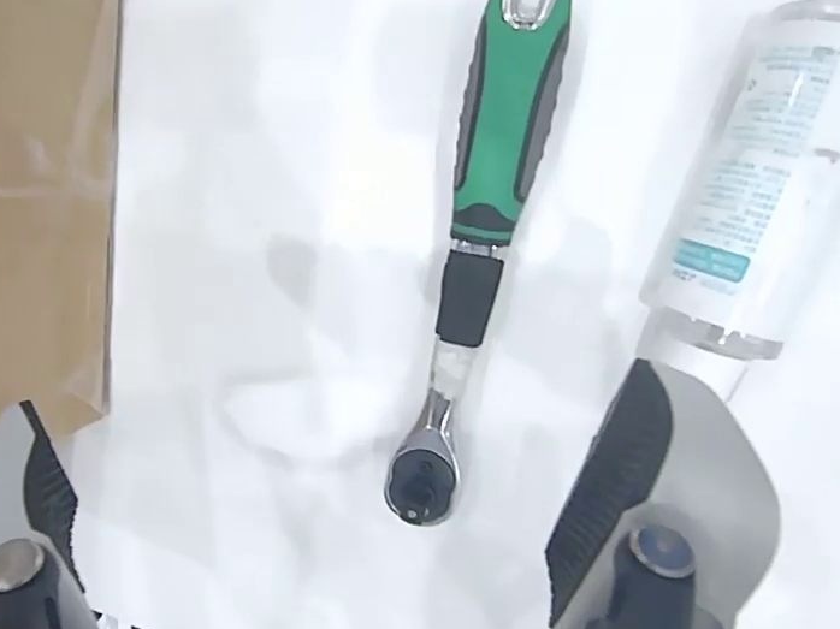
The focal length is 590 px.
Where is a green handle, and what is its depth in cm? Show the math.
Pixel: (520, 41)
Opposite edges: (464, 95), (553, 112)
Size in pixels = √((553 − 464)² + (112 − 95)²) = 91 px
True size ≈ 2.9 cm
Distance from the camera = focal length × true size / size in pixels = 590 × 2.9 / 91 = 18.8 cm
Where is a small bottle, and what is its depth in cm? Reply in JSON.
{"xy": [772, 191], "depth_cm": 15.9}
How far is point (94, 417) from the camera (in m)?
0.31
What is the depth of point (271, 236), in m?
0.26
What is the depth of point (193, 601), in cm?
32.5
